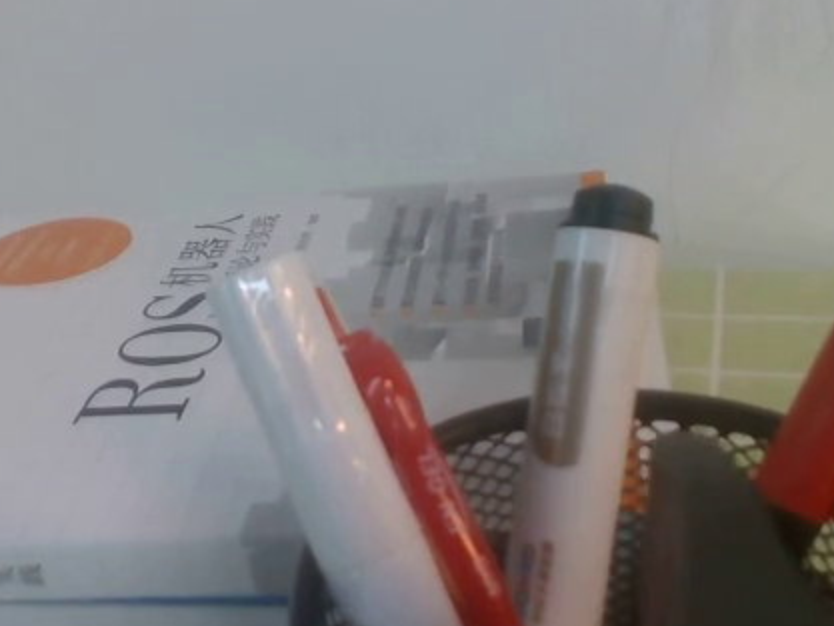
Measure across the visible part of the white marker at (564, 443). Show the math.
True size: about 1.6 cm
Edge pixels: (529, 438), (625, 453)
Size in the image = sqrt((625 - 529)^2 + (453 - 438)^2) = 97 px
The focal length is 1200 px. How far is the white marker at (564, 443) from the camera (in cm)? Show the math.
Depth = focal length * true size / size in the image = 1200 * 1.6 / 97 = 19.8 cm
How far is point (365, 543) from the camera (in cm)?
16.6
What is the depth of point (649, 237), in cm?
20.1
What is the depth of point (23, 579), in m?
0.26
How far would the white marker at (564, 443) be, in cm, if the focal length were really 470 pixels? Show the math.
Depth = focal length * true size / size in the image = 470 * 1.6 / 97 = 7.8 cm
